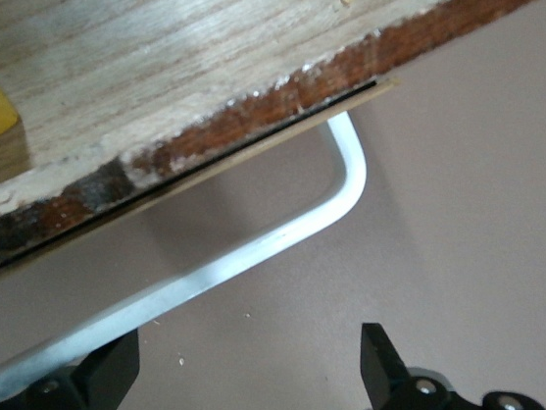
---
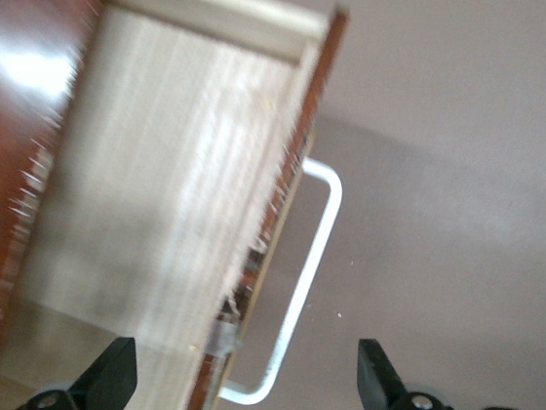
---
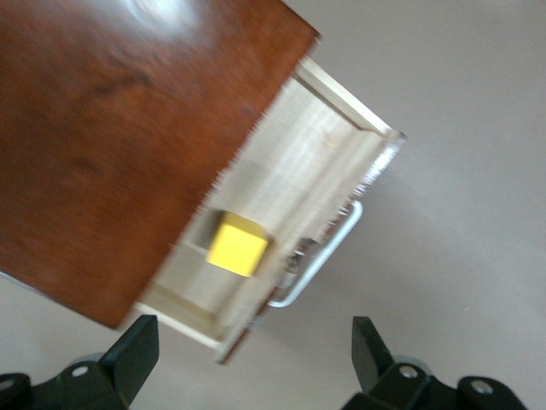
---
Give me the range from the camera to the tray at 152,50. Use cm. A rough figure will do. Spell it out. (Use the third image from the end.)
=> eighteen centimetres
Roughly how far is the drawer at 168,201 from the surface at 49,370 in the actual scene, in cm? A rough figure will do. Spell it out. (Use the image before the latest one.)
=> sixteen centimetres
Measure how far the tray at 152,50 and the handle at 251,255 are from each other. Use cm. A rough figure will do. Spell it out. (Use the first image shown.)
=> twelve centimetres
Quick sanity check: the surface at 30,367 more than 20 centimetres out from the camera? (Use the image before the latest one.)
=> yes
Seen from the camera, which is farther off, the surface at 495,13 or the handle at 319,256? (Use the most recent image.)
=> the surface at 495,13
